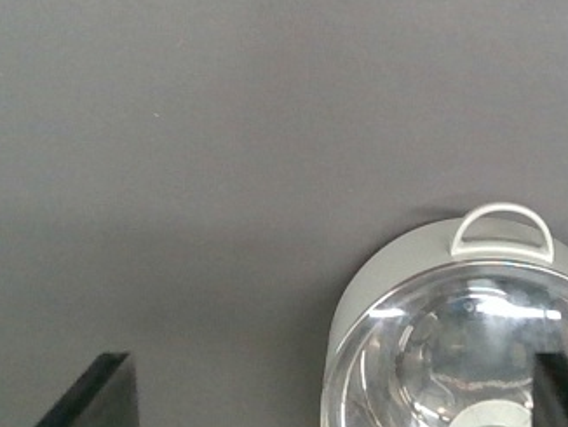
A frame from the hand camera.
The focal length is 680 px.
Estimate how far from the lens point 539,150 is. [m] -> From the viewpoint of this photo, point 539,150 is 0.56 m away.
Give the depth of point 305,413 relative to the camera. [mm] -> The z-distance from the camera to point 305,413 is 640 mm.
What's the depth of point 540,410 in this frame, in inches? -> The distance between the lens and point 540,410 is 6 in.
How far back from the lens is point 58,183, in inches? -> The distance between the lens and point 58,183 is 25 in.
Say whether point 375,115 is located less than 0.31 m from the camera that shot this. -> No.
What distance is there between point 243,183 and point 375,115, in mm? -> The direct distance between point 243,183 and point 375,115 works out to 130 mm.
